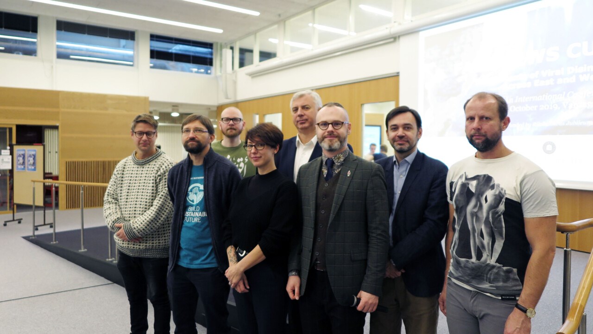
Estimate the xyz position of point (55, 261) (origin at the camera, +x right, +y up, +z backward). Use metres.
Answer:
(-3.10, -1.22, -5.00)

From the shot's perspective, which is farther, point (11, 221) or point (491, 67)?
point (11, 221)

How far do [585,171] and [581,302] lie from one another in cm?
423

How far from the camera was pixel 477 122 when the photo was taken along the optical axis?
5.14 feet

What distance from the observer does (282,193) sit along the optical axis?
186 cm

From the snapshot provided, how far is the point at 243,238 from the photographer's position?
192cm

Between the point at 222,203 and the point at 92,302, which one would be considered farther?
the point at 92,302

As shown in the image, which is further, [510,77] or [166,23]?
[166,23]

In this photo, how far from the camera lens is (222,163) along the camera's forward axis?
227 cm

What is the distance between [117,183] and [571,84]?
204 inches

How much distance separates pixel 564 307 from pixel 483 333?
0.69 m

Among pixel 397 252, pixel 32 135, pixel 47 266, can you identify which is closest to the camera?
pixel 397 252

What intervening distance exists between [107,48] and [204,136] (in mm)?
9872

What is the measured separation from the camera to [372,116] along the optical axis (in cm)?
1076

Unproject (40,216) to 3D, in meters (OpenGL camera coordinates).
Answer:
(-5.30, -1.02, -8.05)

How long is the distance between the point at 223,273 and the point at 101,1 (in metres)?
8.24

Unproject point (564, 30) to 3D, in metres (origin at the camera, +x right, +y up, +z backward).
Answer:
(3.35, 1.70, -4.84)

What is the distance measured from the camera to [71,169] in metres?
9.68

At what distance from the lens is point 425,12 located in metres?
6.68

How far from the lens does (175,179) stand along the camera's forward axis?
2309mm

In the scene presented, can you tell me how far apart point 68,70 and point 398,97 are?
27.1 ft

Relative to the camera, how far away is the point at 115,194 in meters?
2.61

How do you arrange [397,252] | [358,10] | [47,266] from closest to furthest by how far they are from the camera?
[397,252] → [47,266] → [358,10]
